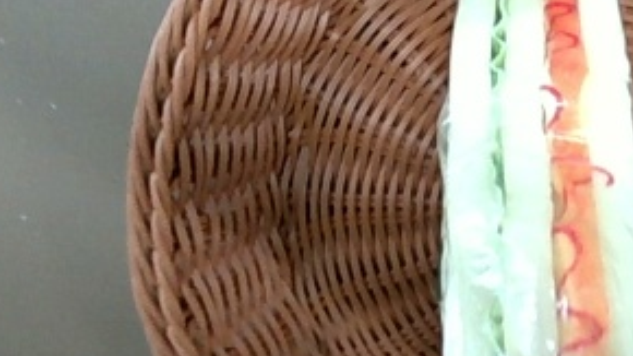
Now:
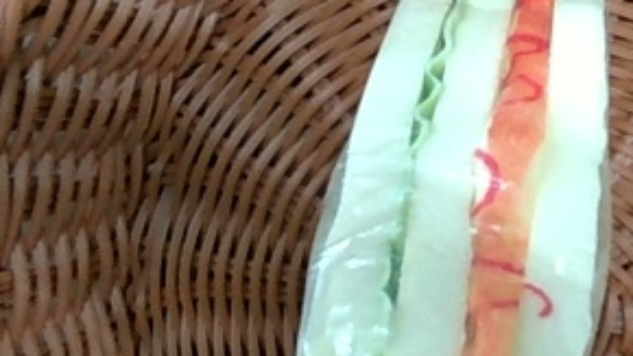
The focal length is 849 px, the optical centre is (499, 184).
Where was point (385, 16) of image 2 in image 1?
out of view
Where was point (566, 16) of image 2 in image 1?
out of view
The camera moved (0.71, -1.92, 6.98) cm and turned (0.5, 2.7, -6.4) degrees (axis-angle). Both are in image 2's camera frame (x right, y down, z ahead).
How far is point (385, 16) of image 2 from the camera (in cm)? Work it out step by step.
Match in image 1: out of view, so can't triangulate
Estimated depth ≈ 21.8 cm
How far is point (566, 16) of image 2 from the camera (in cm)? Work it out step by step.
Match in image 1: out of view, so can't triangulate
Estimated depth ≈ 17.8 cm
